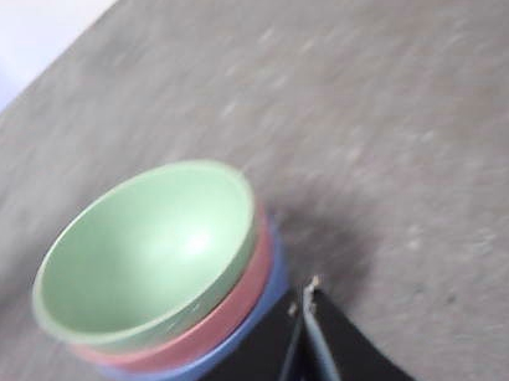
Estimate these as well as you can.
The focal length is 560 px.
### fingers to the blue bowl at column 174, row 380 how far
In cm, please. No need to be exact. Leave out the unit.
23

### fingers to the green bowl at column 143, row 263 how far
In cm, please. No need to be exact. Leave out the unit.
32

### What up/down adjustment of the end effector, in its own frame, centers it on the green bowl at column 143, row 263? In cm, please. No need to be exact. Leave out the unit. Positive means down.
13

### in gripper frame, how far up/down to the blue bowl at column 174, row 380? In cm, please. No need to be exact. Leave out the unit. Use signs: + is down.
15

